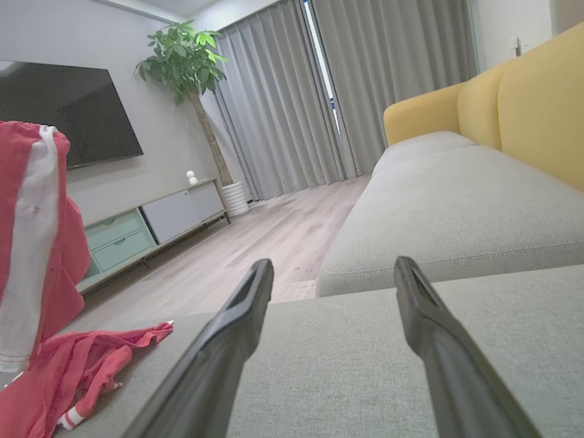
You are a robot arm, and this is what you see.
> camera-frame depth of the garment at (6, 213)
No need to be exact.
roughly 0.3 m
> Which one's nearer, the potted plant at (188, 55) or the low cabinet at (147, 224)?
the low cabinet
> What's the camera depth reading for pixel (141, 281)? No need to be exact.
roughly 2.2 m
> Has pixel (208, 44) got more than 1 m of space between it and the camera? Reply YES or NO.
YES
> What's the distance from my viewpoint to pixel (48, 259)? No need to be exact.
roughly 0.4 m
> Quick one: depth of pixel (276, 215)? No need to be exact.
roughly 2.9 m
